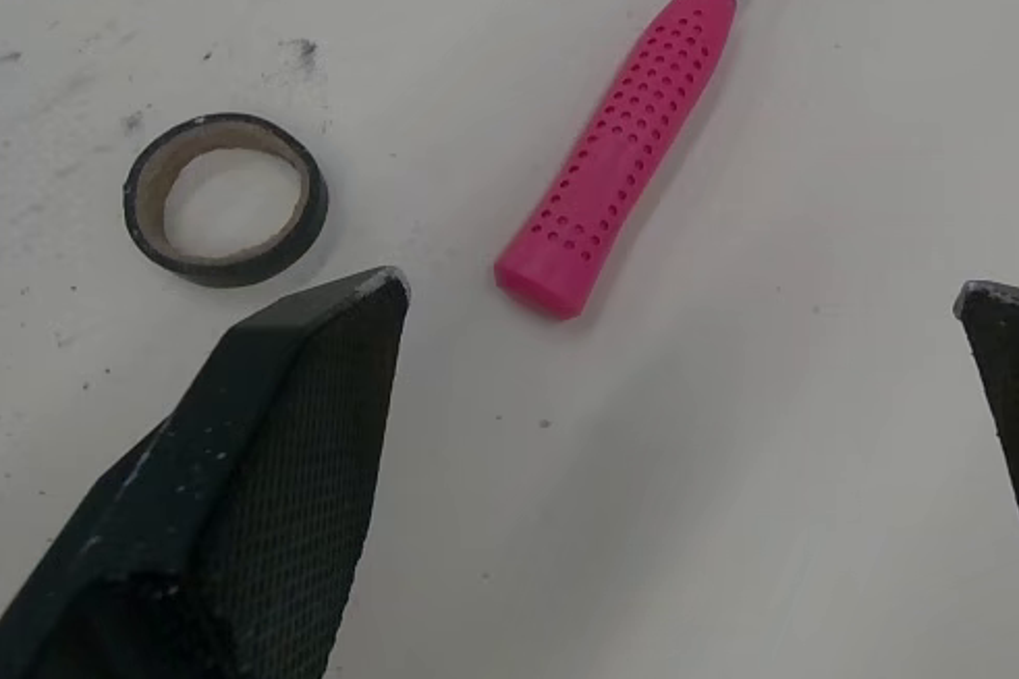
[request] If your gaze crosses the photo side to side and lands on the tape roll at x=227, y=131 earlier than the hammer at x=551, y=266, which edge is it heading toward, right or left?
[reply] right
[request] Is a right pan the correct fix for the tape roll at x=227, y=131 being off-centre?
[reply] no
[request] If this photo were turned upside down, which would then appear higher in it: the tape roll at x=227, y=131 or the hammer at x=551, y=266?
[reply] the hammer
